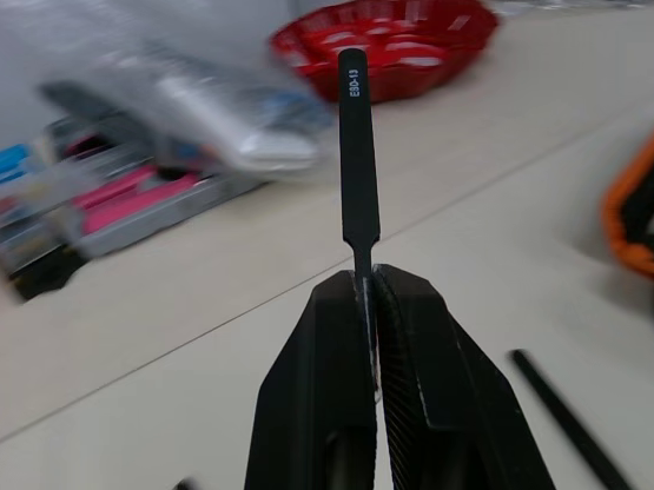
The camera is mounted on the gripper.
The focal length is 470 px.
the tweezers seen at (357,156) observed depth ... 11 cm
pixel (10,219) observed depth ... 33 cm
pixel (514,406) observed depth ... 6 cm
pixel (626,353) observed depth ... 21 cm
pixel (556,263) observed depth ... 26 cm
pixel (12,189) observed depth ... 32 cm
